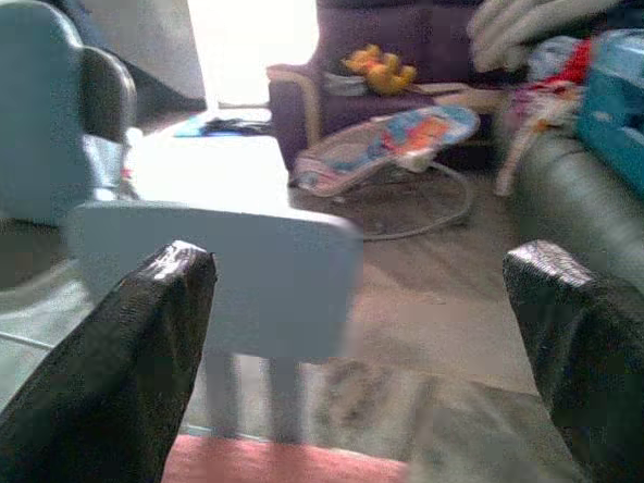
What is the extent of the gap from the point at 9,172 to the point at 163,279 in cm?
108.2

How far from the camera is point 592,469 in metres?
0.07

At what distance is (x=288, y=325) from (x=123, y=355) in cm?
44.4

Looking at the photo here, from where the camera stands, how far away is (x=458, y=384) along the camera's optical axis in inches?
40.69

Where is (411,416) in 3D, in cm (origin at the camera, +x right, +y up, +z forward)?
(19.7, -38.1, 97.3)

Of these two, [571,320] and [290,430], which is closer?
[571,320]

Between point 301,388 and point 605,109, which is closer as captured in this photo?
point 301,388

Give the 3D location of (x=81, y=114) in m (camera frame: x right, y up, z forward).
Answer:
(-0.497, 0.262, 0.909)

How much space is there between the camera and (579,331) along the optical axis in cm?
7.4

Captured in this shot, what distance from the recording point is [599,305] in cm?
7.0

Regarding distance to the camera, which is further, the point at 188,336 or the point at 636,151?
the point at 636,151

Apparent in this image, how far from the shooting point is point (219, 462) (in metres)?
0.54

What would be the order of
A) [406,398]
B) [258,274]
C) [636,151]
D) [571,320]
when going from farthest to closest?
1. [406,398]
2. [636,151]
3. [258,274]
4. [571,320]

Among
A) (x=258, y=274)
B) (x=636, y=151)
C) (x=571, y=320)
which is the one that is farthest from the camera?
(x=636, y=151)

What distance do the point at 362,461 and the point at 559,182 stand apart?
813 mm

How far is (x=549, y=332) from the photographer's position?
8.4 centimetres

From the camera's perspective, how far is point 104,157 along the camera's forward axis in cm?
94.7

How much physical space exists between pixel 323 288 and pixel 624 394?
1.331 feet

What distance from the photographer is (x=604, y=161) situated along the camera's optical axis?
0.98m

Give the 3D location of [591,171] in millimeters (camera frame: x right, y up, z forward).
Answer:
(598, 156, 964)

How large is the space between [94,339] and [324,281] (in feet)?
1.32

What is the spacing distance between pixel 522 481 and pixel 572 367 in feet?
3.12

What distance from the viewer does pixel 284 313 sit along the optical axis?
494 millimetres
